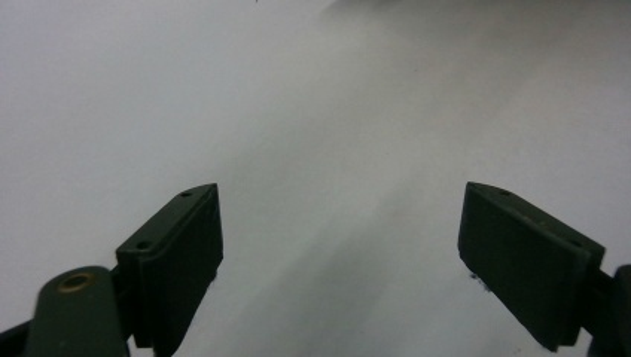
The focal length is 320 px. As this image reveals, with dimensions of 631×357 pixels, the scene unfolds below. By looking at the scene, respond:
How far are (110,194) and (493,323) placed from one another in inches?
7.35

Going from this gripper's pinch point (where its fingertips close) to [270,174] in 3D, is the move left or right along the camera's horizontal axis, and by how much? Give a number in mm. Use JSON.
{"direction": "left", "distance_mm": 32}

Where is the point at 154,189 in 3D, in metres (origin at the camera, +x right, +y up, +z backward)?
(-0.083, -0.006, -0.166)

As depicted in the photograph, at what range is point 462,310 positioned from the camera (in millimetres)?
126

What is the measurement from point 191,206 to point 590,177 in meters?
0.168

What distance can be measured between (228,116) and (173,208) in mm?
110

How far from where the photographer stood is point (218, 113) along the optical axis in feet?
0.603

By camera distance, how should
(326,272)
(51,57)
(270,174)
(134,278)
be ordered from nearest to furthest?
(134,278)
(326,272)
(270,174)
(51,57)

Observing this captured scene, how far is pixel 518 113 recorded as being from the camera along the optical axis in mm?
164

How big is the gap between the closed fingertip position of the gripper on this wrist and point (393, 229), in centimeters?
4.2

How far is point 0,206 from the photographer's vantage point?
0.171m

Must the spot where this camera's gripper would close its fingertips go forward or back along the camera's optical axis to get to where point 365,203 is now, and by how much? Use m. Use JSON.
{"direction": "forward", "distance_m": 0.037}

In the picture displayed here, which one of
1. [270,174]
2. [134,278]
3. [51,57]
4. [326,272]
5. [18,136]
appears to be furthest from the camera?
[51,57]

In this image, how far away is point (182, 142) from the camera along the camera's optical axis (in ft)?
0.582

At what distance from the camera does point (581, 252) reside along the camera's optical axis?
0.061m

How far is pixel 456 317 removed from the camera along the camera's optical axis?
0.125 m

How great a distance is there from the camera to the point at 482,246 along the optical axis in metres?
0.088

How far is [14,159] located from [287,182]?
162mm

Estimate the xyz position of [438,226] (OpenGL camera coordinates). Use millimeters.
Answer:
(54, -21, -142)

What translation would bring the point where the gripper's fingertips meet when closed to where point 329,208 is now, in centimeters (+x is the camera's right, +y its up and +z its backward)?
(-0.3, -0.7, -3.7)

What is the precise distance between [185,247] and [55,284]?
0.080 feet

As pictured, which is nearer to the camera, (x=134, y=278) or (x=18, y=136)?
(x=134, y=278)

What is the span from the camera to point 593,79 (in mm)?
168

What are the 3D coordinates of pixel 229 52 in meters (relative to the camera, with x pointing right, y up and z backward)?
(-0.055, 0.080, -0.205)

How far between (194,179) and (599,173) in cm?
19.2

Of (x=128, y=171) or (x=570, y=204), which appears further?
(x=128, y=171)
